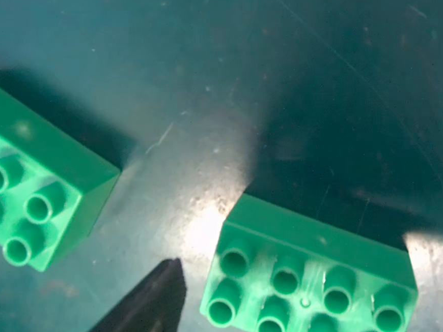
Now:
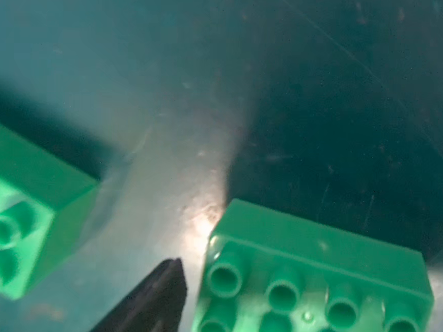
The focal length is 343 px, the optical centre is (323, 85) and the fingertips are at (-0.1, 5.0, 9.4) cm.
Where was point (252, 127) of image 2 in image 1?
[264, 130]
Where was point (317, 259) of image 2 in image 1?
[316, 251]
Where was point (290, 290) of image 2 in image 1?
[292, 275]
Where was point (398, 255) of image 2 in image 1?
[388, 253]
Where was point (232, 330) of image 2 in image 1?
[237, 310]
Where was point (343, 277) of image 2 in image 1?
[339, 268]
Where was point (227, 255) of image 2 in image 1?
[237, 242]
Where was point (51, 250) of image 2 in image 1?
[73, 229]
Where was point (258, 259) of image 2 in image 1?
[264, 247]
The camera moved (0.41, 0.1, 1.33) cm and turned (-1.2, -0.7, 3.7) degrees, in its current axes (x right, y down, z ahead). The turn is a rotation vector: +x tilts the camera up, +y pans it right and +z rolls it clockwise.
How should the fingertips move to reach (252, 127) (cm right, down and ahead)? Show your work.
Match in image 1: (264, 130)
Lens distortion: small
Corrected for the turn = (264, 130) rotated by (1.2, 0.7, -3.7) degrees = (271, 126)
Disparity in x = 271 - 252 = 19 px
Pixels from centre = 271 - 323 = -52 px
Depth = (focal length * move right - pixels from centre * move ahead) / disparity = (343 * 0.41 - (-52) * 1.33) / 19 = (140.63 - (-69.16)) / 19 = 209.79 / 19 = 11.0 cm
Right of the camera = (x - centre x) * depth / focal length = (252 - 323) * 11.0 / 343 = -2.3 cm
Down from the camera = (y - centre y) * depth / focal length = (127 - 85) * 11.0 / 343 = 1.3 cm
From the fingertips = (right, down, depth) - fingertips = (-2.3, 1.3, 11.0) - (-0.1, 5.0, 9.4) = (-2.2, -3.7, 1.6) cm
Would closing now pinch that exact spot? no
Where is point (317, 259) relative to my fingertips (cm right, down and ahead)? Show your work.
Match in image 1: (316, 251)
Lens distortion: small, but non-square pixels can throw off triangulation
Depth by eye ≈ 9.5 cm
Right of the camera ≈ -0.2 cm
Down from the camera ≈ 4.5 cm
From the fingertips = (right, down, depth) - fingertips = (-0.2, 4.5, 9.5) - (-0.1, 5.0, 9.4) = (-0.1, -0.5, 0.1) cm
Would closing now pinch that exact spot? yes
